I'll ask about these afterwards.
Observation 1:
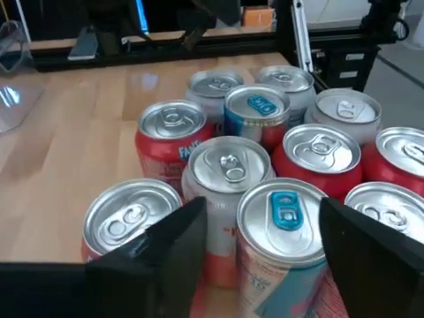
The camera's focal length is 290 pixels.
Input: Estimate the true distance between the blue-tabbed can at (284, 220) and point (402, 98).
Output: Roughly 222.5 cm.
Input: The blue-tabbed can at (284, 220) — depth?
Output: Roughly 14.1 cm.
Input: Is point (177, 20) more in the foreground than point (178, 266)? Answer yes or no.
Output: No.
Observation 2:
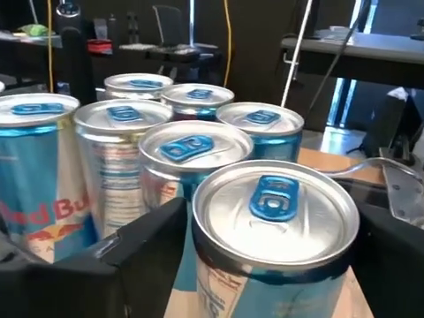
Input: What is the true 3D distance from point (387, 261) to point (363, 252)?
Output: Roughly 1.1 cm.
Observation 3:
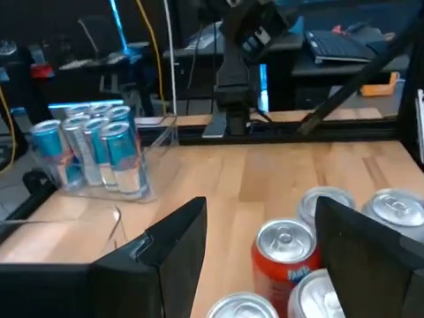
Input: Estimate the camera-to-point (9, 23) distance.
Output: Roughly 320.8 cm.
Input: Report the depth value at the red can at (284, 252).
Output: Roughly 24.7 cm.
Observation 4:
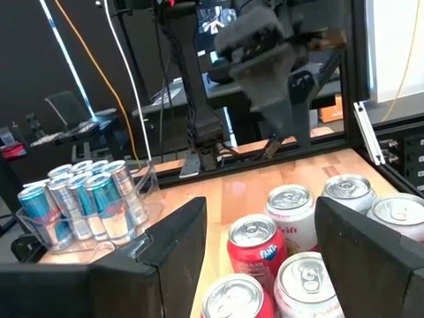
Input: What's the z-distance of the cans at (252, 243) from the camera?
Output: Roughly 29.8 cm.
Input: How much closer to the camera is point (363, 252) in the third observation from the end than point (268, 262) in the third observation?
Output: 16.3 cm.
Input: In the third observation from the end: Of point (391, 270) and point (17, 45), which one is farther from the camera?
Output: Point (17, 45).
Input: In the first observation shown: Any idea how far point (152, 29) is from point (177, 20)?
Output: Roughly 8.7 cm.
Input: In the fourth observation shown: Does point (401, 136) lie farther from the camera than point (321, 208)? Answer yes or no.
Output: Yes.
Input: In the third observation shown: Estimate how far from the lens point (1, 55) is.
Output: Roughly 188.7 cm.
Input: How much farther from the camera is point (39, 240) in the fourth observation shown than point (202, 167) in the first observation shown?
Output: 42.8 cm.
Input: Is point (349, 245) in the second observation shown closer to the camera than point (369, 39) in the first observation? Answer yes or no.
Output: Yes.
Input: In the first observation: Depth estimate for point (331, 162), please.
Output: Roughly 19.2 cm.
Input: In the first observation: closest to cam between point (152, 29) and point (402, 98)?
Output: Point (152, 29).
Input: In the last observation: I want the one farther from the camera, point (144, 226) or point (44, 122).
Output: Point (44, 122).
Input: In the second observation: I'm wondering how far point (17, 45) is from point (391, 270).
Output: Roughly 259.5 cm.
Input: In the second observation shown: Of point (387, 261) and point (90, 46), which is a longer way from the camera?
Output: Point (90, 46).
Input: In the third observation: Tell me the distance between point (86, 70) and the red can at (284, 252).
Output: Roughly 221.2 cm.
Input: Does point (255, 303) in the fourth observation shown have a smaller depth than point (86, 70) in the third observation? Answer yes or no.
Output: Yes.
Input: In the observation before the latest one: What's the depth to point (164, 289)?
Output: Roughly 6.3 cm.
